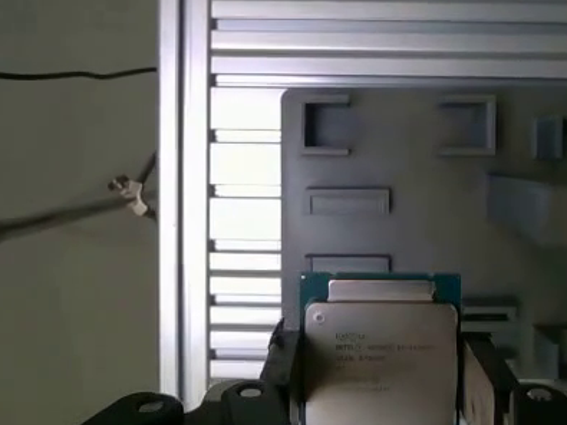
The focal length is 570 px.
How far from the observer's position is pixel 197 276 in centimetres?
42.3

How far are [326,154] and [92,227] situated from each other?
1.01m

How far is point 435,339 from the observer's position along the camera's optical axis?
6.14 inches

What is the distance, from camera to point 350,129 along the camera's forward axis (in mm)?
393

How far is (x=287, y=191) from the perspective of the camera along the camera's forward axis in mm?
401

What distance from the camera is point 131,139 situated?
1.26 meters

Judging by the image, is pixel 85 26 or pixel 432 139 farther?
pixel 85 26

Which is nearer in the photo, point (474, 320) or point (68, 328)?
point (474, 320)

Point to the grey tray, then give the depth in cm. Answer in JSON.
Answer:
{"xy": [435, 151], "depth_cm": 38.7}

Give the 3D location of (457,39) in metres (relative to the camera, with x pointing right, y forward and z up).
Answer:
(0.122, 0.384, 0.122)

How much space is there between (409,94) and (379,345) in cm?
26.4

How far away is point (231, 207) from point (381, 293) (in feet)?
0.86

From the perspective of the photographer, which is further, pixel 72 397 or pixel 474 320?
pixel 72 397

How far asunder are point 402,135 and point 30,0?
114.8 centimetres

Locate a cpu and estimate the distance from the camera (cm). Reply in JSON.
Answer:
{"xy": [379, 361], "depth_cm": 15.8}

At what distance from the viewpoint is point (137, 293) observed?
4.257 feet

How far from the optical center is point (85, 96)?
1263 mm

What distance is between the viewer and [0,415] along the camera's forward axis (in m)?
1.37

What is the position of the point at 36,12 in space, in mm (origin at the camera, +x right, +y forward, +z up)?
(-535, 1258, 437)
